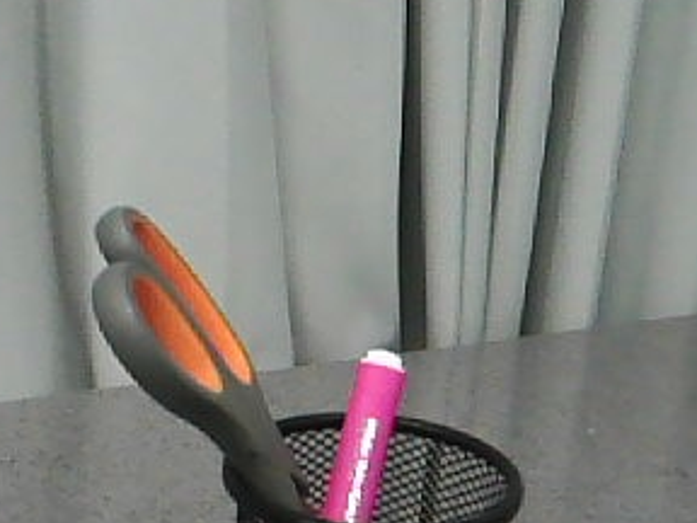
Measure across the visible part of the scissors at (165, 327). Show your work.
Actual span: about 9.5 cm
Edge pixels: (97, 224), (287, 510)
Apparent span = sqrt((287 - 97)^2 + (510 - 224)^2) = 343 px
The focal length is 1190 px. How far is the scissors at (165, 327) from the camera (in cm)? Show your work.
Distance = focal length * actual span / apparent span = 1190 * 9.5 / 343 = 33.0 cm
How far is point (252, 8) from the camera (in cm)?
64.3
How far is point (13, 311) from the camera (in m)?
0.634
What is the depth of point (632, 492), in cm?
58.4
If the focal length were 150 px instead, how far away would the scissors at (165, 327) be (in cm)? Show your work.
Distance = focal length * actual span / apparent span = 150 * 9.5 / 343 = 4.2 cm
